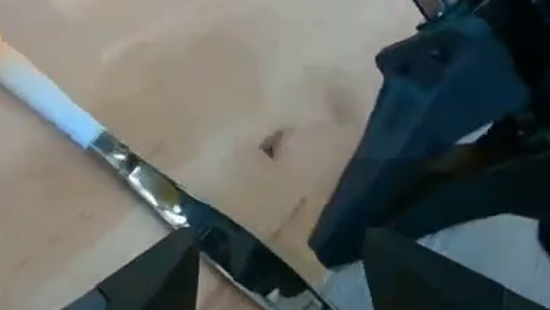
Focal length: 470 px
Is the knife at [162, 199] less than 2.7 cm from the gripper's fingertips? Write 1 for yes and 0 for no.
0
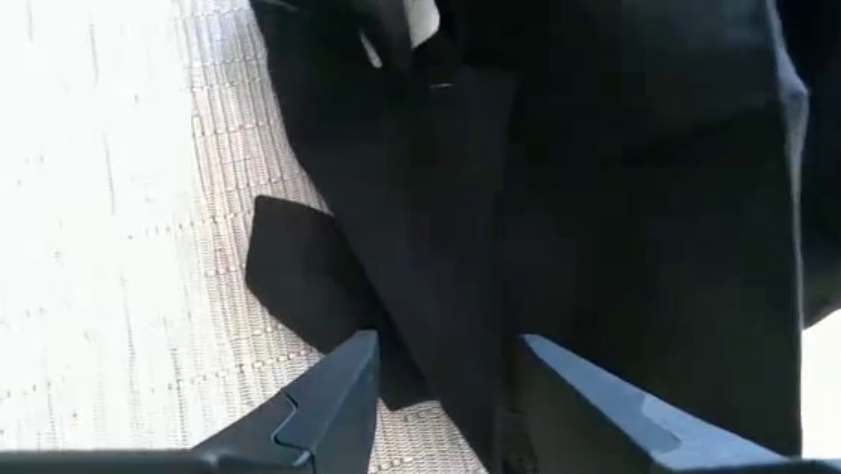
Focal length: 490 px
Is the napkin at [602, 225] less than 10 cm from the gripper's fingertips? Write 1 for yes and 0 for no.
1
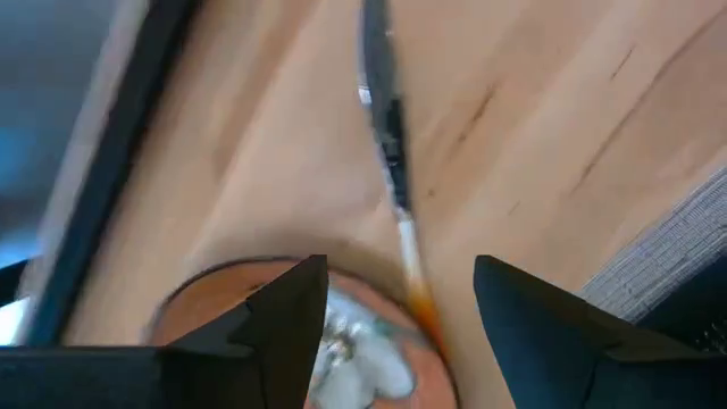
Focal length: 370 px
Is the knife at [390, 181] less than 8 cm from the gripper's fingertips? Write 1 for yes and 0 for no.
0
